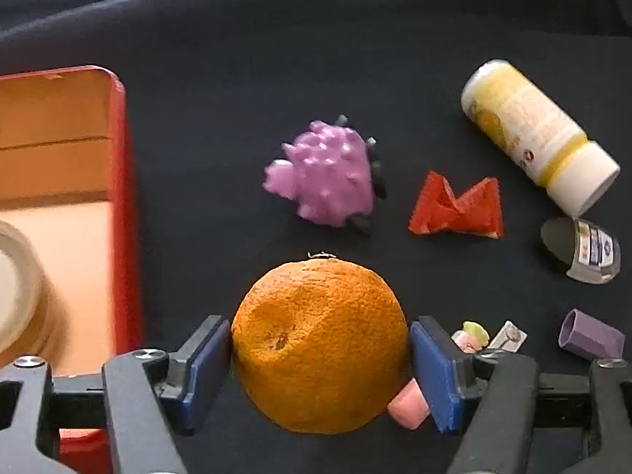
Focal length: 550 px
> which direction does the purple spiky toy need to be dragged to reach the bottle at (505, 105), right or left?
right
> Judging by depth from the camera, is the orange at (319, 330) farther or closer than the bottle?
closer
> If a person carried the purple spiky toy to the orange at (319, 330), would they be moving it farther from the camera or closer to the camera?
closer
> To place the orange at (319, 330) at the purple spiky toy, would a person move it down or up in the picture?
up
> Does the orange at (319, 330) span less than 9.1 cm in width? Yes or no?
yes
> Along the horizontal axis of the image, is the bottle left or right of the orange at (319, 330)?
right
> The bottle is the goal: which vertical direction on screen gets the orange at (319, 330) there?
up
